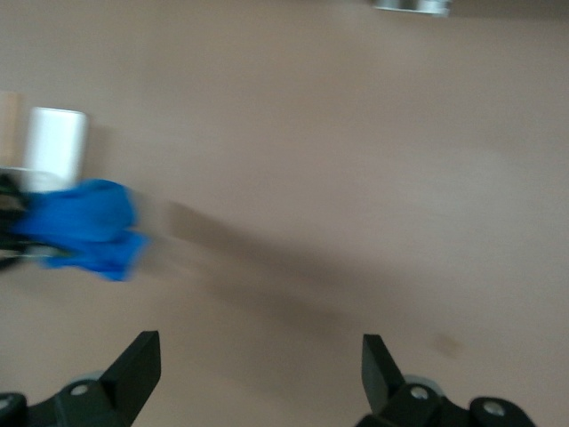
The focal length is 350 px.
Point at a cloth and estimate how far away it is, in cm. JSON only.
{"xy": [85, 220], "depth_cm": 39.5}
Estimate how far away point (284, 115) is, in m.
0.512
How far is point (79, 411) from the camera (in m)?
0.095
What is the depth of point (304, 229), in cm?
49.8
